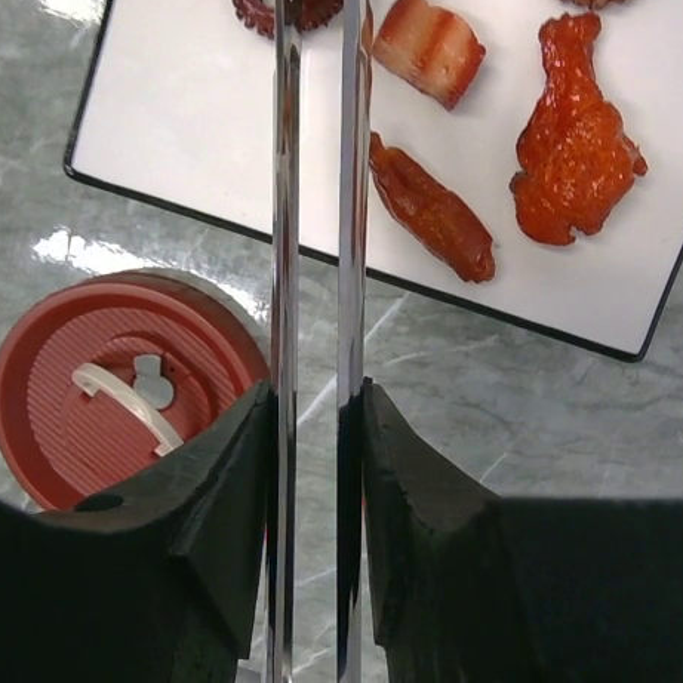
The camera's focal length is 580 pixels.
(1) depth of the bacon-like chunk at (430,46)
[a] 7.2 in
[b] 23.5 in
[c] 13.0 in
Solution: a
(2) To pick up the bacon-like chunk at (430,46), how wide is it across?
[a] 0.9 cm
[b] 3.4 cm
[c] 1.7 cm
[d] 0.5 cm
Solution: b
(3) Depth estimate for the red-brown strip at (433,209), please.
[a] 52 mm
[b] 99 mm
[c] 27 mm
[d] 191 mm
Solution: d
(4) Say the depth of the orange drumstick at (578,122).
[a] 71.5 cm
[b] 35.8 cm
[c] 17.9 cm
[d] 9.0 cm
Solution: c
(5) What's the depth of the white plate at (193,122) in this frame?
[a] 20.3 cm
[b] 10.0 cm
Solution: a
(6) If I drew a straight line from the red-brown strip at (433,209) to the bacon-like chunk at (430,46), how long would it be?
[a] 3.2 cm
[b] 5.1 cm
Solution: b
